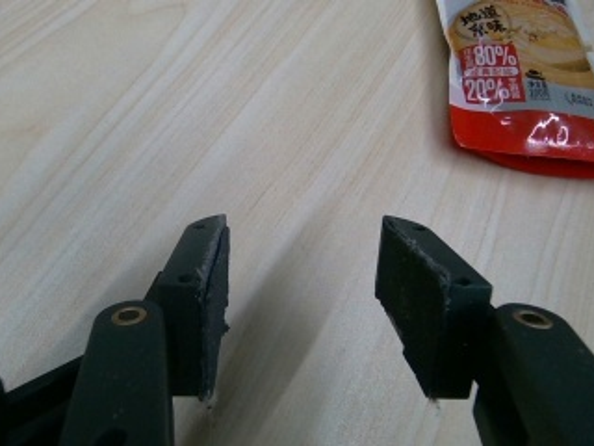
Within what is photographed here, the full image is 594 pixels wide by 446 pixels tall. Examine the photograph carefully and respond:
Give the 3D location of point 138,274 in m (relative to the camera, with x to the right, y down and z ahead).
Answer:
(-0.049, 0.016, 0.121)

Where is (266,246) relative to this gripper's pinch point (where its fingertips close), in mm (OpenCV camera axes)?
(-12, 0, 21)

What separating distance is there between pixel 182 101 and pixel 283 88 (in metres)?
0.041

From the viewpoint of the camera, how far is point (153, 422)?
47 millimetres

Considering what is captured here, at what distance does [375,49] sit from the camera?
184mm

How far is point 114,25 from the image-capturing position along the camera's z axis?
154 millimetres

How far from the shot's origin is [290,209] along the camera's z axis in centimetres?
14.3

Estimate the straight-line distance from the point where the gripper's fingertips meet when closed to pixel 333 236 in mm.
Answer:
31

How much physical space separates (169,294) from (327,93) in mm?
122

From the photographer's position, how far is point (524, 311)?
7.0 centimetres

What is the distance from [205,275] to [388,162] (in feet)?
0.351

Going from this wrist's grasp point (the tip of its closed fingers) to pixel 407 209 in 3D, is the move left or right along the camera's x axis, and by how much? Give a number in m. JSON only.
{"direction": "right", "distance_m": 0.040}

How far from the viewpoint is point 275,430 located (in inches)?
4.51

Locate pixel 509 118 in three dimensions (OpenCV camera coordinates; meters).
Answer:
(0.085, -0.042, 0.167)

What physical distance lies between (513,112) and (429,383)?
0.135 meters

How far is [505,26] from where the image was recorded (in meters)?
0.184

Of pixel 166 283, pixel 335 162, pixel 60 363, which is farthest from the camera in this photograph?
pixel 335 162

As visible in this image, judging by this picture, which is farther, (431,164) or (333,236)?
(431,164)

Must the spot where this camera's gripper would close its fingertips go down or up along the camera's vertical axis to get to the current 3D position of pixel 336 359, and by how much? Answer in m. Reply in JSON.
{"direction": "down", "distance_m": 0.035}

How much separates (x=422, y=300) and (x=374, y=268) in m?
0.065

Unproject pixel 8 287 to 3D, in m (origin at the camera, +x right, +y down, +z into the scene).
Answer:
(-0.084, 0.019, 0.110)

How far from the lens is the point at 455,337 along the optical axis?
0.237ft

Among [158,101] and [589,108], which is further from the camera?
[589,108]

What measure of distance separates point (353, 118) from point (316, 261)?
0.210ft

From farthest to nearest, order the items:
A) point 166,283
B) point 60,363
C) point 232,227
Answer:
point 232,227 → point 60,363 → point 166,283

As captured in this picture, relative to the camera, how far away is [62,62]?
0.142m

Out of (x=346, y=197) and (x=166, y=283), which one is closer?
(x=166, y=283)
